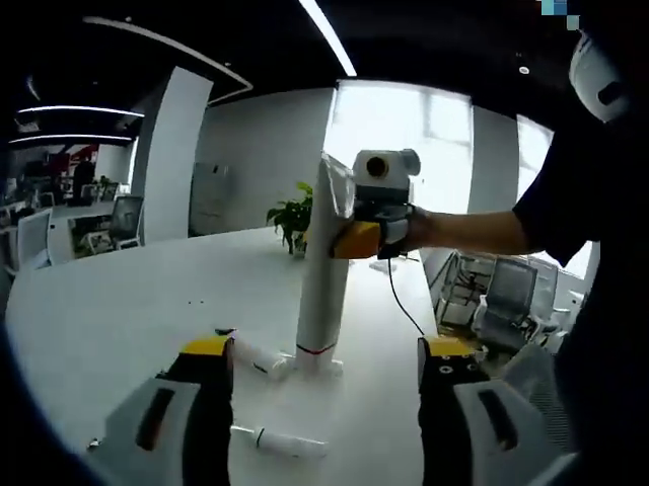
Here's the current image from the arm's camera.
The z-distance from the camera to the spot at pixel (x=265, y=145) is 105.7 inches.
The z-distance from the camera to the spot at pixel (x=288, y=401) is 10.2 inches.
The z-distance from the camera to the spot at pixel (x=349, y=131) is 93.1 inches.
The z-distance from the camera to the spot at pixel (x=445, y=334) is 69.2 inches.
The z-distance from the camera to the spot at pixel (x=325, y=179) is 5.5 inches.
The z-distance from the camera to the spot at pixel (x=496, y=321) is 50.1 inches.
